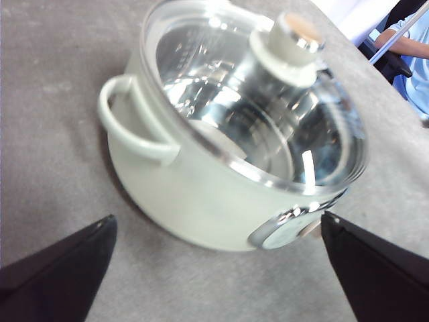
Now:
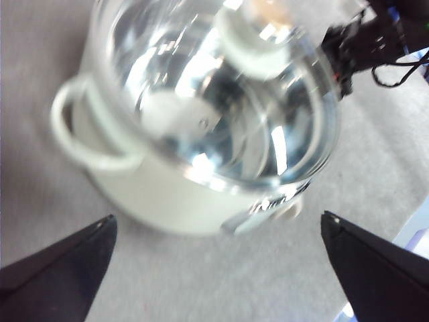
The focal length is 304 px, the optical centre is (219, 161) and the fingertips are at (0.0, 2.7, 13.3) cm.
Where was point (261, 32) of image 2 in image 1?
[298, 41]
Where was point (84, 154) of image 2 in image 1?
[127, 135]
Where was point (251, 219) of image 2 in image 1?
[280, 230]
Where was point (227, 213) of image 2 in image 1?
[257, 219]
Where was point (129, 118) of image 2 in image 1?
[171, 106]
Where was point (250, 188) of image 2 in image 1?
[283, 188]
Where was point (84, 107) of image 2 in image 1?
[127, 102]
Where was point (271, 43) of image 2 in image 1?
[306, 52]
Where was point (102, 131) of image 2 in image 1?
[144, 120]
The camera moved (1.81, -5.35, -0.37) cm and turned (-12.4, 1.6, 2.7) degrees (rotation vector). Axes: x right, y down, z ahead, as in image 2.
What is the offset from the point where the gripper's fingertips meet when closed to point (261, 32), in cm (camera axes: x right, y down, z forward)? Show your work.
Match in image 1: (298, 41)
Lens distortion: small
With the camera's turn undone = (298, 41) rotated by (12.4, -1.6, -2.7) degrees = (290, -46)
Parallax in y = -46 - 32 = -78 px
Pixels from centre = -46 - 161 = -207 px
Depth = (focal length * move down - pixels from centre * move ahead) / parallax = (304 * (-5.35) - (-207) * (-0.37)) / (-78) = (-1626.4 - 76.59) / (-78) = -1702.99 / (-78) = 21.8 cm
Right of the camera = (x - centre x) * depth / focal length = (261 - 219) * 21.8 / 304 = 3.0 cm
Down from the camera = (y - centre y) * depth / focal length = (32 - 161) * 21.8 / 304 = -9.3 cm
Offset = (right, down, depth) - fingertips = (3.0, -9.3, 21.8) - (0.0, 2.7, 13.3) = (3.0, -12.0, 8.5) cm
Would the fingertips close on that exact spot? no
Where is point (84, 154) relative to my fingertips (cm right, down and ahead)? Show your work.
Match in image 1: (127, 135)
Lens distortion: small
With the camera's turn undone = (127, 135) rotated by (12.4, -1.6, -2.7) degrees = (111, 71)
Parallax in y = 71 - 154 = -83 px
Pixels from centre = 71 - 161 = -90 px
Depth = (focal length * move down - pixels from centre * move ahead) / parallax = (304 * (-5.35) - (-90) * (-0.37)) / (-83) = (-1626.4 - 33.3) / (-83) = -1659.7 / (-83) = 20.0 cm
Right of the camera = (x - centre x) * depth / focal length = (84 - 219) * 20.0 / 304 = -8.9 cm
Down from the camera = (y - centre y) * depth / focal length = (154 - 161) * 20.0 / 304 = -0.5 cm
Offset = (right, down, depth) - fingertips = (-8.9, -0.5, 20.0) - (0.0, 2.7, 13.3) = (-8.9, -3.2, 6.7) cm
Would the fingertips close on that exact spot? no
